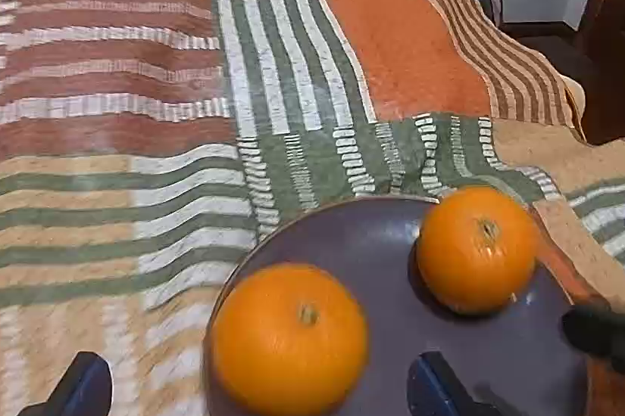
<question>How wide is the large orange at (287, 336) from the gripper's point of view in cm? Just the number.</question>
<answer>6.4</answer>
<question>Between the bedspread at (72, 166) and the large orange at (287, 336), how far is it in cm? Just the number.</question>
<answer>18.7</answer>
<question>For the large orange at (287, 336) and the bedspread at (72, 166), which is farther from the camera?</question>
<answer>bedspread</answer>
